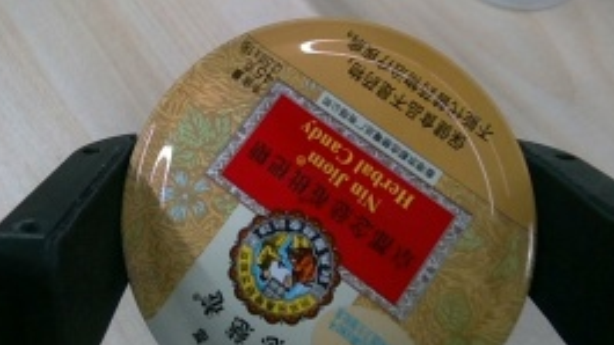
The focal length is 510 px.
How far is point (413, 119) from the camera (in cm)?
7.4
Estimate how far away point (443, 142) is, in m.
0.073
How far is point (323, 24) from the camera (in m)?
0.078
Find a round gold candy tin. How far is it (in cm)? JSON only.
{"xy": [327, 214], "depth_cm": 7.2}
